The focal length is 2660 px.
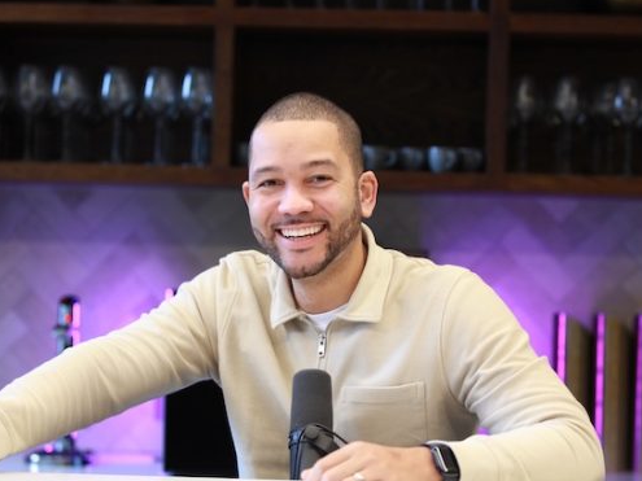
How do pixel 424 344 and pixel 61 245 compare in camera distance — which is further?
pixel 61 245

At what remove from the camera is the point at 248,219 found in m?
6.19

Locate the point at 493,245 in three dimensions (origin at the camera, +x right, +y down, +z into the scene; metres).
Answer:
(0.40, 0.01, 6.15)

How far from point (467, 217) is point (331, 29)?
0.71 m

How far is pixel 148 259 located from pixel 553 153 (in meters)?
0.97

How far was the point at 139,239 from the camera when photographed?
6.21 meters

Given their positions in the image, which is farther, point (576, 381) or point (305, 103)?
point (576, 381)

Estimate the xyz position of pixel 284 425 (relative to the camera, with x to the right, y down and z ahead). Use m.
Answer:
(-0.05, 0.27, 3.82)

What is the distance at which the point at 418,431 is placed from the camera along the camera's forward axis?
3727 mm

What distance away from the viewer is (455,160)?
18.5ft

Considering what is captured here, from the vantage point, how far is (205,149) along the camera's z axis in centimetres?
574

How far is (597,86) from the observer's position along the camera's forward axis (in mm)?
5648

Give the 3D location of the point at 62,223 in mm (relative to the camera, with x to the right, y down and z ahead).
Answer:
(-605, -40, 6236)

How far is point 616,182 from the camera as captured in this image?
5538 millimetres

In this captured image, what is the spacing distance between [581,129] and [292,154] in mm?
2169

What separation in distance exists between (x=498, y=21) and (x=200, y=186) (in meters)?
0.72

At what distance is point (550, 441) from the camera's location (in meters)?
3.13

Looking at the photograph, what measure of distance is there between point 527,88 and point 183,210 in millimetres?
1016

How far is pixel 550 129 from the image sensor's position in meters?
5.96

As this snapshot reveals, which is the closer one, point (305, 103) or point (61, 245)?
point (305, 103)

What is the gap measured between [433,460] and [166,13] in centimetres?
290
